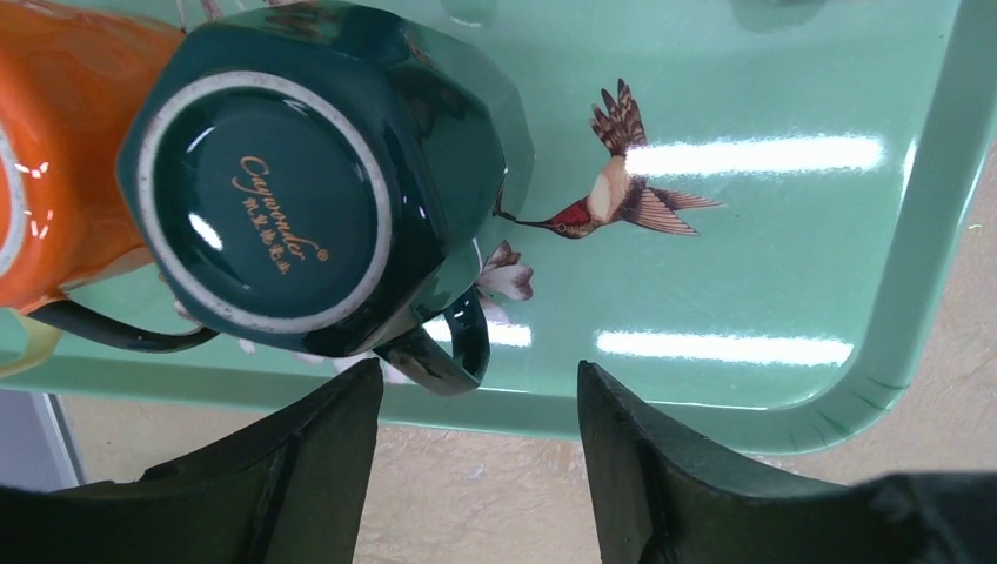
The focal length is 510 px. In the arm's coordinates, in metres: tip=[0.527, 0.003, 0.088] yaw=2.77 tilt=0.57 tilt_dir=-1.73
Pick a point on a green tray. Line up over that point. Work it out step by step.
Green tray: pixel (815, 100)
Spot straight below the gripper: (506, 300)
Offset right in the image ≈ 0.107 m
Offset up in the image ≈ 0.079 m
Image right, in the arm's axes = (cos(yaw), sin(yaw)) = (cos(2.77), sin(2.77)) = (-0.932, 0.363)
Image up, in the arm's axes = (-sin(yaw), cos(yaw)) = (-0.363, -0.932)
Move = offset right * image right + offset up * image up = 0.107 * (-0.932, 0.363) + 0.079 * (-0.363, -0.932) = (-0.128, -0.035) m
Target = tip + move = (0.527, 0.003) + (-0.128, -0.035) = (0.399, -0.032) m
Length of the move = sqrt((-0.128)^2 + (-0.035)^2) = 0.133 m
Lined up before moving (within 0.02 m)? 0.133 >= 0.02, so no
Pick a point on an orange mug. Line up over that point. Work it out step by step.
Orange mug: pixel (85, 58)
Spot straight below the gripper: (506, 300)
Offset right in the image ≈ -0.108 m
Offset up in the image ≈ 0.085 m
Image right, in the arm's axes = (cos(yaw), sin(yaw)) = (cos(2.77), sin(2.77)) = (-0.932, 0.363)
Image up, in the arm's axes = (-sin(yaw), cos(yaw)) = (-0.363, -0.932)
Move = offset right * image right + offset up * image up = -0.108 * (-0.932, 0.363) + 0.085 * (-0.363, -0.932) = (0.070, -0.118) m
Target = tip + move = (0.527, 0.003) + (0.070, -0.118) = (0.597, -0.115) m
Length of the move = sqrt(0.070^2 + (-0.118)^2) = 0.137 m
Lined up before moving (within 0.02 m)? 0.137 >= 0.02, so no
